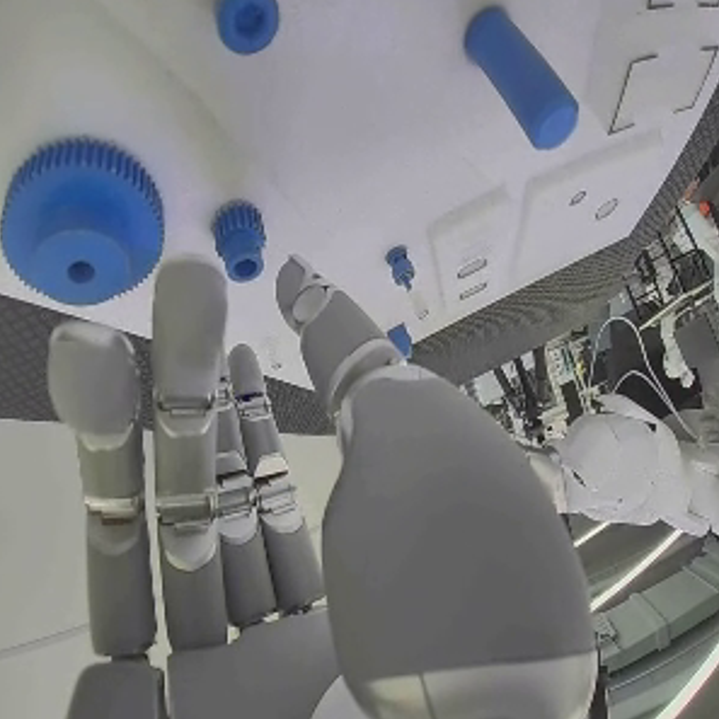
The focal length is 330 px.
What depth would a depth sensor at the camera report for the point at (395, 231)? roughly 18.5 centimeters
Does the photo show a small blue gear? yes
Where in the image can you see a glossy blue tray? not in frame
